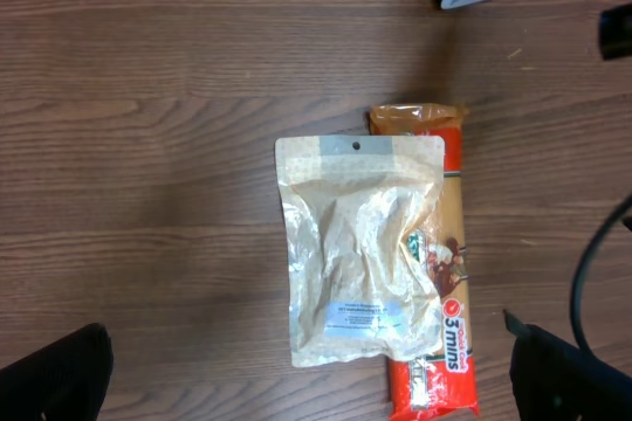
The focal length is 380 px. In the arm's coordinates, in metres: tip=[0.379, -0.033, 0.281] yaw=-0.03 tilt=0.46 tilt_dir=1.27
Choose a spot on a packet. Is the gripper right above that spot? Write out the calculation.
Packet: pixel (359, 181)
Where the gripper would land: (266, 242)
Error right in the image ≈ 0.090 m
Error up in the image ≈ 0.062 m
Image right, in the arm's axes = (cos(yaw), sin(yaw)) = (cos(-0.03), sin(-0.03)) = (1.000, -0.030)
Image up, in the arm's axes = (-sin(yaw), cos(yaw)) = (0.030, 1.000)
Move = error right × image right + error up × image up = 0.090 × (1.000, -0.030) + 0.062 × (0.030, 1.000) = (0.092, 0.059) m
Target = tip + move = (0.379, -0.033) + (0.092, 0.059) = (0.471, 0.026) m
Length of the move = √(0.092² + 0.059²) = 0.109 m
Lined up (within 0.02 m)? 0.109 ≥ 0.02, so no
